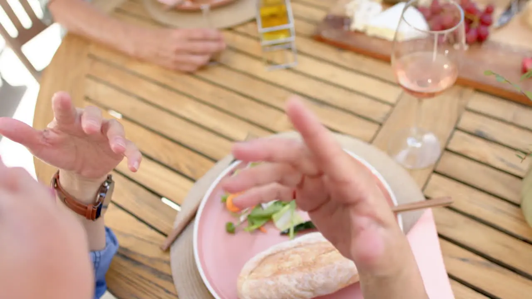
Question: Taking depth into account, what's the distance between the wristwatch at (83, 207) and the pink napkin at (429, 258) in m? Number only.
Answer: 0.417

